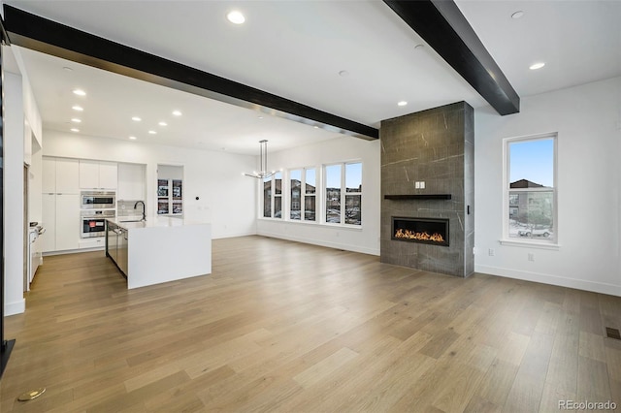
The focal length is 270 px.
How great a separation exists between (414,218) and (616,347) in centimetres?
305

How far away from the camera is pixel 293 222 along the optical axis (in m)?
8.61

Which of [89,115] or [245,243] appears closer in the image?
[89,115]

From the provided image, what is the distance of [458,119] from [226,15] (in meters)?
3.91

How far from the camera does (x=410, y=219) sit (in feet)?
17.3

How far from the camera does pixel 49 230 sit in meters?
6.19

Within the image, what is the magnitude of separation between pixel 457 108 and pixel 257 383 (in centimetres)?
489

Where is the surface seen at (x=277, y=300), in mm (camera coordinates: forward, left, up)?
(3510, 421, -1212)

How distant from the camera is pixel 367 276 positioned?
4.60 metres

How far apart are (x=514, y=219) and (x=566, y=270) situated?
98 centimetres

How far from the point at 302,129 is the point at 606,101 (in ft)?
16.5

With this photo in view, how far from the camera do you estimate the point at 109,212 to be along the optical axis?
706 centimetres

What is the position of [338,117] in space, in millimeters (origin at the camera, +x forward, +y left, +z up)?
(5340, -545, 1748)

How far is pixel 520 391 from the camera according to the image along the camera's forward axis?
1852 mm

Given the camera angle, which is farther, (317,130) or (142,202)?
(142,202)

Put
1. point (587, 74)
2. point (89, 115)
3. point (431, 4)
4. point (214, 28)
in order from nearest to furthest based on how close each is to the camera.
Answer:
point (431, 4)
point (214, 28)
point (587, 74)
point (89, 115)

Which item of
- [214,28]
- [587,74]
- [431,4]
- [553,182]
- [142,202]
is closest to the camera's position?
[431,4]

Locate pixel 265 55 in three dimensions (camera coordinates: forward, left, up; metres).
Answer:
(3.11, 0.52, 1.73)

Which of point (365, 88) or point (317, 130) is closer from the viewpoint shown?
point (365, 88)

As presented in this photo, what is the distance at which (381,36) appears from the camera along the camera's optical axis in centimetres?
274

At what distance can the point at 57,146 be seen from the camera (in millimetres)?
6355

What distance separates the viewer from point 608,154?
3725 millimetres

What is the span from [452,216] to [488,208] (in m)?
0.67
